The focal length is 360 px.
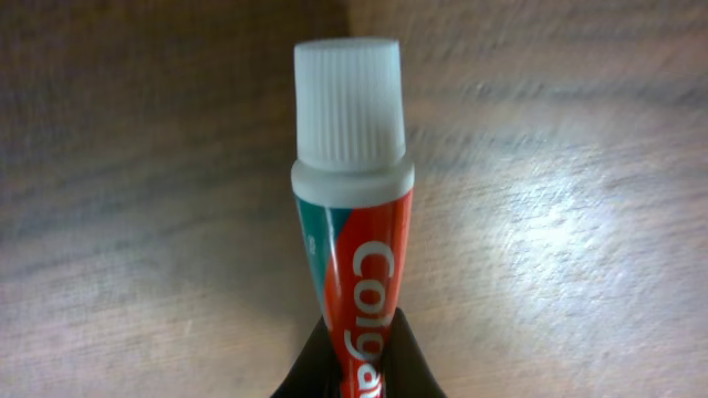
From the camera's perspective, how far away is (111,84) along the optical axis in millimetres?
73

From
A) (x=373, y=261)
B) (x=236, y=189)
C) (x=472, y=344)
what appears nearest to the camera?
(x=373, y=261)

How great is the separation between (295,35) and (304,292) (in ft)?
0.21

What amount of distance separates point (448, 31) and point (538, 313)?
7.8 cm

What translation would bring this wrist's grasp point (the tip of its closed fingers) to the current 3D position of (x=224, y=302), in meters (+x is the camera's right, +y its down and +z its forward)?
(-0.035, -0.006, 0.005)

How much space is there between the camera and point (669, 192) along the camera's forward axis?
81mm

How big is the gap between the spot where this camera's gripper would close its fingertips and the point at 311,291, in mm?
14

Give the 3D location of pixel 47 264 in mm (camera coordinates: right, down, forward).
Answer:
(-81, 18, 95)

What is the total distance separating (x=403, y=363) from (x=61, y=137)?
3.40 inches

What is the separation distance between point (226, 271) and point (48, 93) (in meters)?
0.06

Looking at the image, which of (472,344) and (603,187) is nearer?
(603,187)

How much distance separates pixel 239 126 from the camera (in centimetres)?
7.6

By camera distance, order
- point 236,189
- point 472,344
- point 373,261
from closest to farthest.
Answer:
point 373,261
point 236,189
point 472,344

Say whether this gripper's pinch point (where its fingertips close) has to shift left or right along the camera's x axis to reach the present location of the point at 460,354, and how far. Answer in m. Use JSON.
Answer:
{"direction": "right", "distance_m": 0.033}

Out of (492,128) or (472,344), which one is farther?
(472,344)

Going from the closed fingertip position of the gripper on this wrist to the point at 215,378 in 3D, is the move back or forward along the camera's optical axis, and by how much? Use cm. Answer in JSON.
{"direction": "forward", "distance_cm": 2.1}

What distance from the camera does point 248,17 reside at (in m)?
0.07

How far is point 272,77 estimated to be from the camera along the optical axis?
0.234 ft

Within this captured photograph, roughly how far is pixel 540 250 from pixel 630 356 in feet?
0.17

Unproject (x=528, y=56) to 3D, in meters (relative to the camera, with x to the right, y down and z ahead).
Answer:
(0.034, -0.027, 0.068)

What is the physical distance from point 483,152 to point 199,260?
0.07 m

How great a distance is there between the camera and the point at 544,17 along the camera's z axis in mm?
65

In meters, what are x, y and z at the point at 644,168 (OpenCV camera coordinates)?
(0.065, -0.006, 0.078)

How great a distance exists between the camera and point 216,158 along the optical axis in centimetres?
8.0

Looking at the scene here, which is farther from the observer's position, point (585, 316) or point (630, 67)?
point (585, 316)

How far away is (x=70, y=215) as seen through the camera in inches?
3.45

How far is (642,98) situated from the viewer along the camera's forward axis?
0.07 m
